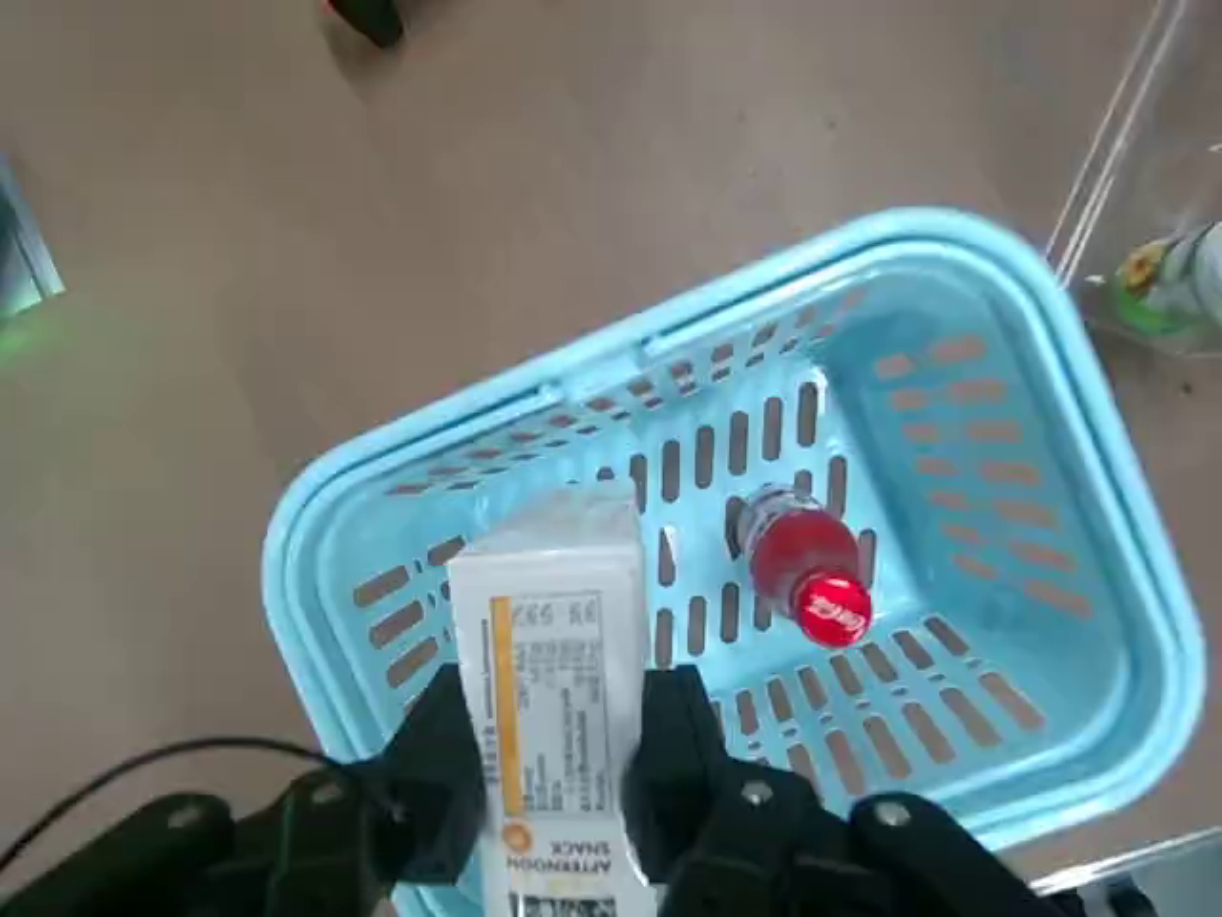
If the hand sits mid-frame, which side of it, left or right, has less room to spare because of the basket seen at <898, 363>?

Right

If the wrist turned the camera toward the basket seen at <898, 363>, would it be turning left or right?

Right

